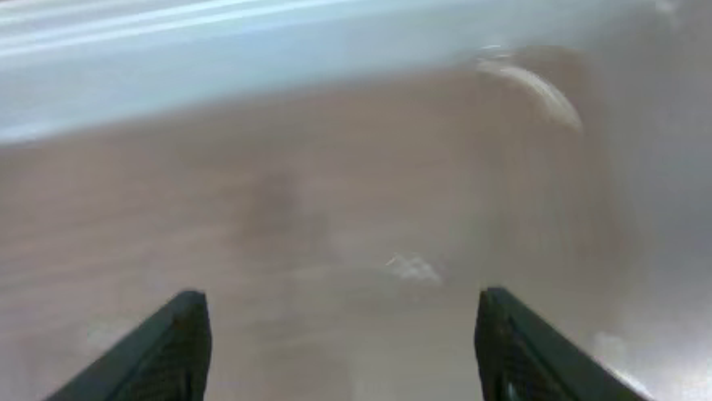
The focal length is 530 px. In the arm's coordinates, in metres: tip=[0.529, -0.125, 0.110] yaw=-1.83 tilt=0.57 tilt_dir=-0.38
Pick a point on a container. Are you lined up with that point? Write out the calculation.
Container: at (339, 126)
Going straight down, the gripper lands at: (321, 246)
Error right in the picture ≈ 0.007 m
Error up in the picture ≈ 0.048 m
Picture right, in the arm's axes = (cos(yaw), sin(yaw)) = (cos(-1.83), sin(-1.83)) = (-0.256, -0.967)
Picture up, in the arm's axes = (-sin(yaw), cos(yaw)) = (0.967, -0.256)
Move = error right × picture right + error up × picture up = 0.007 × (-0.256, -0.967) + 0.048 × (0.967, -0.256) = (0.045, -0.019) m
Goal = tip + move = (0.529, -0.125) + (0.045, -0.019) = (0.574, -0.144) m
Length of the move = √(0.045² + (-0.019)²) = 0.049 m
Lined up (within 0.02 m)? 0.049 ≥ 0.02, so no
